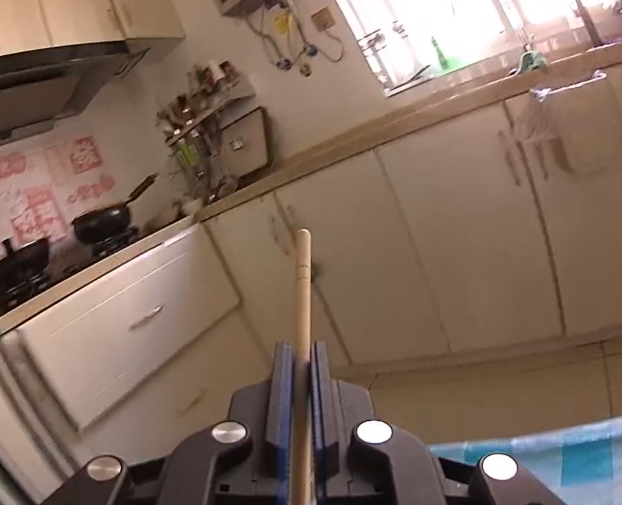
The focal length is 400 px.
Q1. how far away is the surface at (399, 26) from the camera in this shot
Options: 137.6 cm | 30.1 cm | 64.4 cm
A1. 137.6 cm

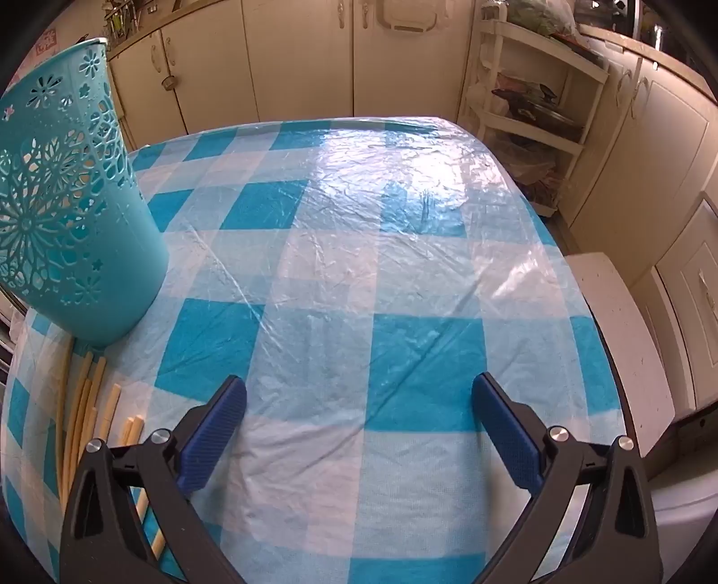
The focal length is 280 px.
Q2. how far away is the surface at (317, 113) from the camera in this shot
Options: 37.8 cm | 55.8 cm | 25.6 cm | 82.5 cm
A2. 82.5 cm

